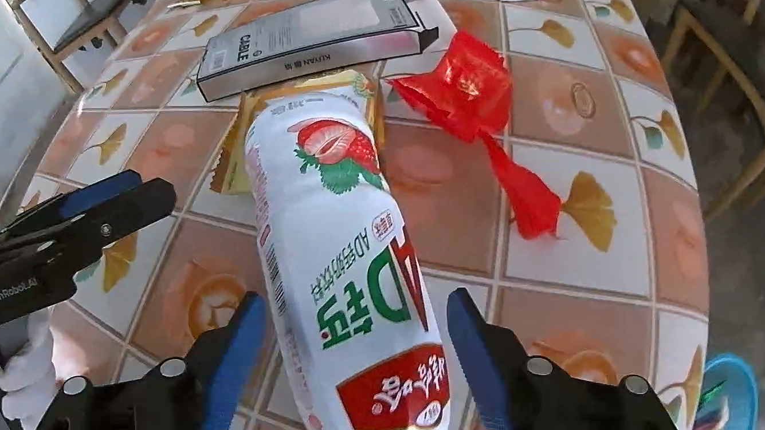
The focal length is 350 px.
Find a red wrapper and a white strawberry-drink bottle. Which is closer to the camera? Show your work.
Red wrapper: pixel (469, 91), depth ≈ 21.2 cm
White strawberry-drink bottle: pixel (342, 270), depth ≈ 11.5 cm
Compare the depths: 11.5 < 21.2
Answer: white strawberry-drink bottle
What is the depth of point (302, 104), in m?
0.150
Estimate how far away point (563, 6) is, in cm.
28.2
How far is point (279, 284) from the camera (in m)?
0.123
